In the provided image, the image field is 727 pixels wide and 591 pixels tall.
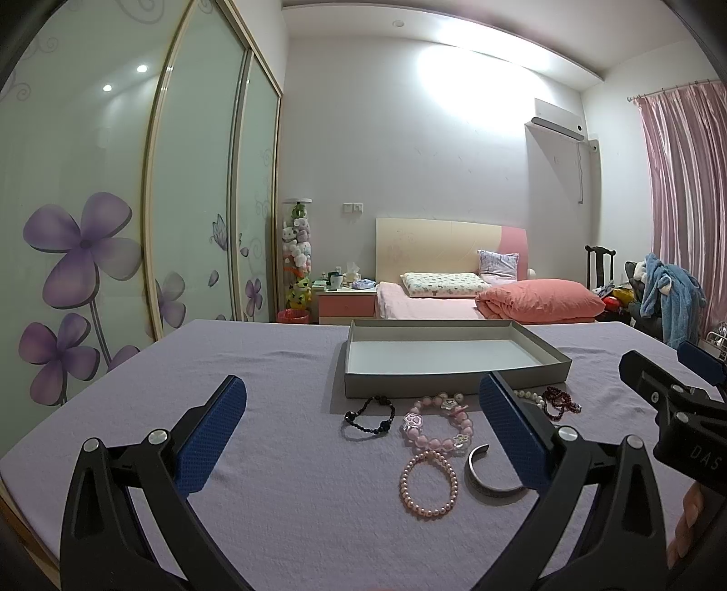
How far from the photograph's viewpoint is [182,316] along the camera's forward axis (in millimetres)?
1017

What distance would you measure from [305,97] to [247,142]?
100.0cm

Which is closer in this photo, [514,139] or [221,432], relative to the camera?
[221,432]

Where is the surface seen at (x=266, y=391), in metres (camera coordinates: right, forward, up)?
(-0.120, 0.322, -0.120)

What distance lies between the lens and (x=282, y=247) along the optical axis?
86.21 inches

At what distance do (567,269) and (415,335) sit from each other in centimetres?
290.7

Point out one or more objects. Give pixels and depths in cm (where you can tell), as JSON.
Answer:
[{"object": "silver cuff", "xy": [489, 478], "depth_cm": 18.5}, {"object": "white pearl bracelet", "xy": [530, 397]}]

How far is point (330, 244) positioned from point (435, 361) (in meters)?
2.065

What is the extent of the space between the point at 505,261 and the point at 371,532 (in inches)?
98.01

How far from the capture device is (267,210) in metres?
2.107

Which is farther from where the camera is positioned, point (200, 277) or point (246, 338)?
point (200, 277)

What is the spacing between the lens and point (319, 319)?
221.1 centimetres

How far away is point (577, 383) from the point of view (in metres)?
0.310

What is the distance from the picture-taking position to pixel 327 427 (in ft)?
0.865

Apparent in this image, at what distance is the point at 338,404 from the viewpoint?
1.002 feet

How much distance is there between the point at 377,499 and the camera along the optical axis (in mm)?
175

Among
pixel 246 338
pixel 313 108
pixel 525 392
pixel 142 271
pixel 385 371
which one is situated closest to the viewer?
pixel 525 392

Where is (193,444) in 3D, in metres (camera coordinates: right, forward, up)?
(-0.050, 0.063, -0.044)
